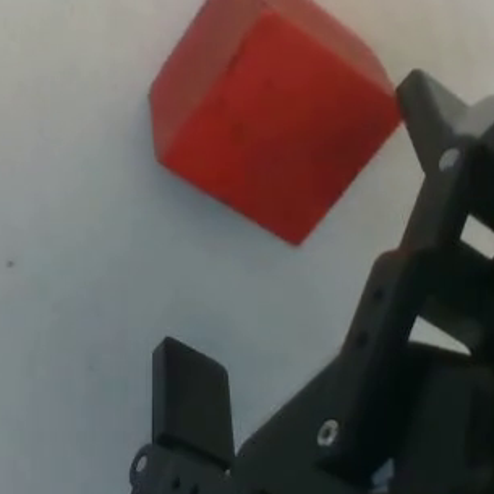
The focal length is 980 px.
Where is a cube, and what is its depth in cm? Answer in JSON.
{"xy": [271, 101], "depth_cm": 25.2}
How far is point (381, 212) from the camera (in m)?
0.333
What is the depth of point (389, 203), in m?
0.331
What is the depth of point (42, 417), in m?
0.377
